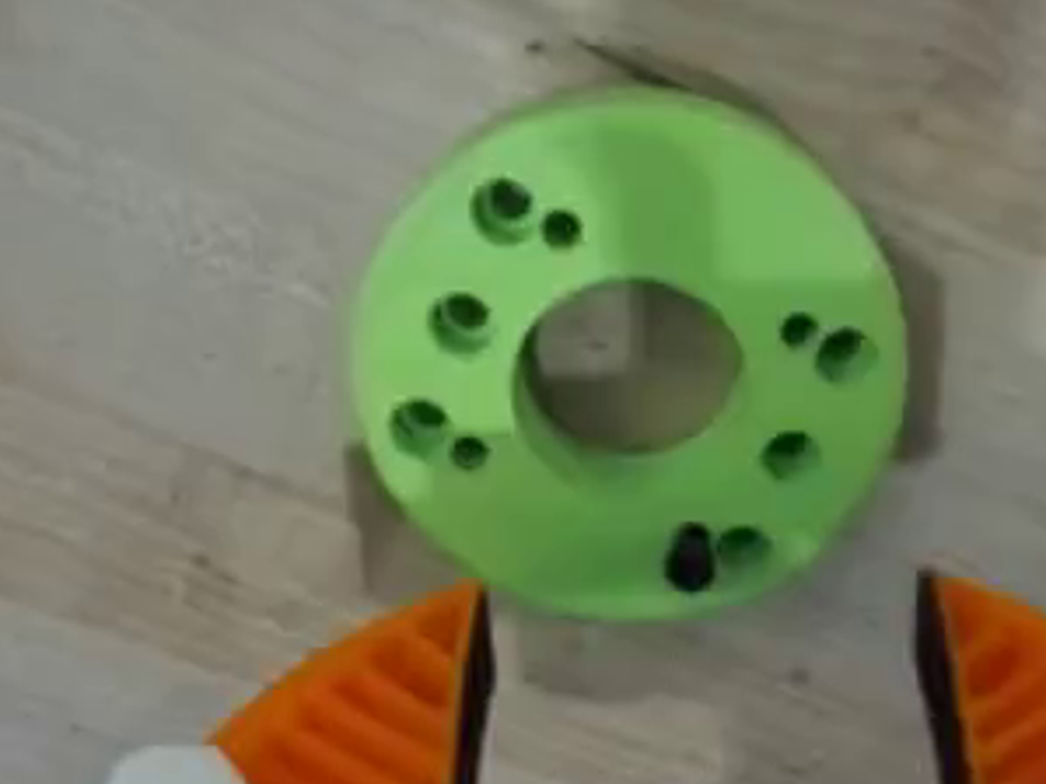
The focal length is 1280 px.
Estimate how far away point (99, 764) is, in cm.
26.1
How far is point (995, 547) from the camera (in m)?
0.242
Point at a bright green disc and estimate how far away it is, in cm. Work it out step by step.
Location: (631, 183)
Opposite edges: (431, 182), (834, 535)
Size in pixels = √((834 − 431)² + (535 − 182)²) = 536 px
Real size ≈ 8.6 cm
Depth = focal length × real size ÷ size in pixels = 1280 × 8.6 ÷ 536 = 20.5 cm
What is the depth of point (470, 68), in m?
0.199
